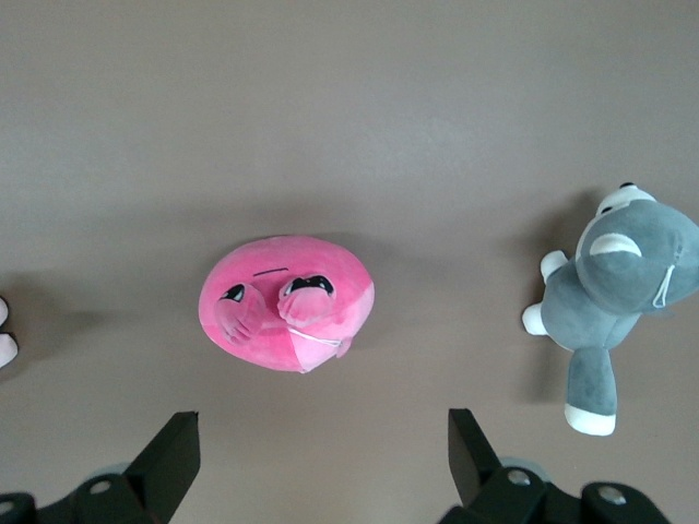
(1) Tell me if the pink toy located at (287, 304) is farther away than the grey plush located at (611, 295).
Solution: No.
(2) What depth does the camera see pixel (265, 309) at?
Solution: Approximately 38.7 centimeters.
(3) If I'm looking through this camera, how far away is pixel (338, 168)?
Solution: Approximately 51.3 centimeters.
